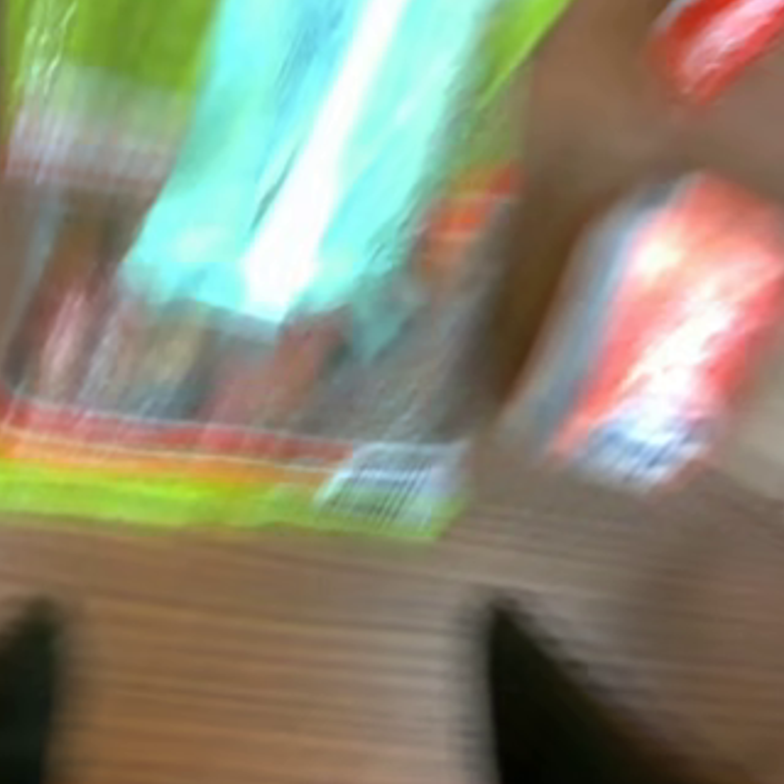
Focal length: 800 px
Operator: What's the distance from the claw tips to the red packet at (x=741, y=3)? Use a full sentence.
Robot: Right now, the red packet at (x=741, y=3) is 21.2 cm from the gripper tips.
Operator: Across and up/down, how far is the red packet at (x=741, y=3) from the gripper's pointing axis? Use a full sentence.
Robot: It's 12.4 cm to the right and 6.4 cm up in the gripper's frame.
